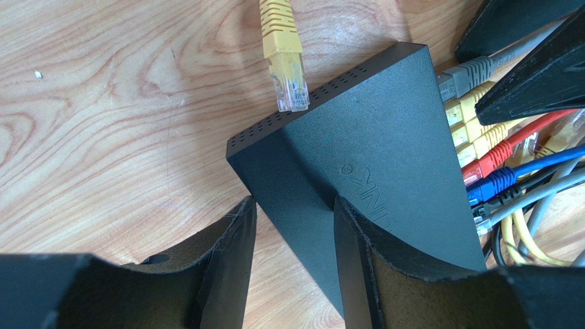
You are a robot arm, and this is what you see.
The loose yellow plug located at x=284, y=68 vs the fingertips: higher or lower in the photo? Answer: In the photo, the loose yellow plug located at x=284, y=68 appears higher than the fingertips.
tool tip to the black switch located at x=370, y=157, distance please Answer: I estimate 4.4 centimetres.
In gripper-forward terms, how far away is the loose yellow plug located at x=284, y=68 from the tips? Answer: Around 1.9 centimetres forward.
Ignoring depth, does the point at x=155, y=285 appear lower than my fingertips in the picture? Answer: Yes.
